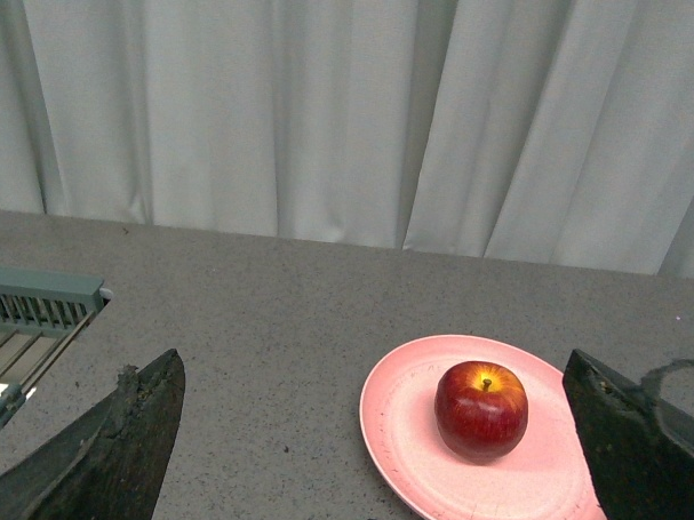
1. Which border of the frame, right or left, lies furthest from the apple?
left
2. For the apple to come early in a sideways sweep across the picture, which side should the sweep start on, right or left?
right
